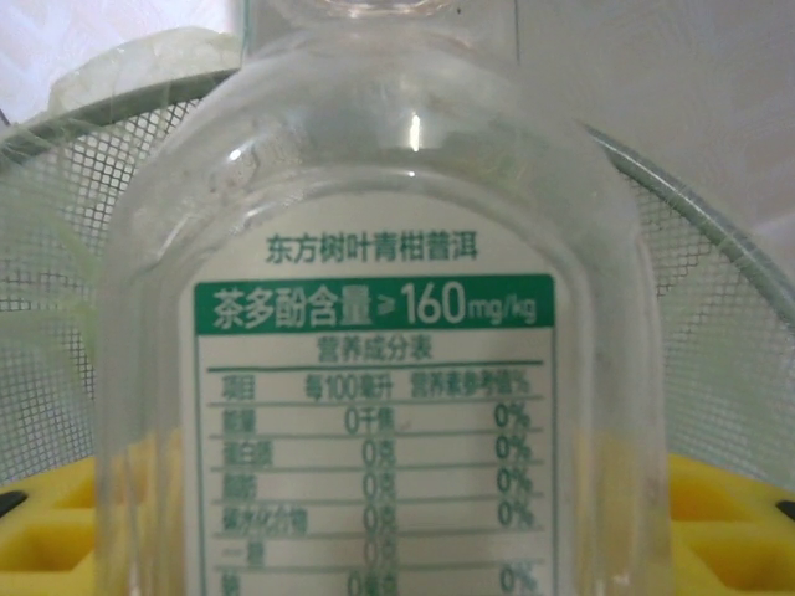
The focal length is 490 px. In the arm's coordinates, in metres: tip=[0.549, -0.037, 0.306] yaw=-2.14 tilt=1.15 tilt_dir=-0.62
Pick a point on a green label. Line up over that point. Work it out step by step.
Green label: at (465, 301)
Where the gripper would land: (400, 447)
Gap right in the image ≈ 0.002 m
Gap up in the image ≈ -0.001 m
Image right, in the arm's axes = (cos(yaw), sin(yaw)) = (cos(-2.14), sin(-2.14)) = (-0.539, -0.842)
Image up, in the arm's axes = (-sin(yaw), cos(yaw)) = (0.842, -0.539)
Move = gap right × image right + gap up × image up = 0.002 × (-0.539, -0.842) + (-0.001) × (0.842, -0.539) = (-0.002, -0.001) m
Goal = tip + move = (0.549, -0.037) + (-0.002, -0.001) = (0.547, -0.038) m
Length of the move = √((-0.002)² + (-0.001)²) = 0.002 m
Lined up before moving (within 0.02 m)? 0.002 < 0.02, so yes
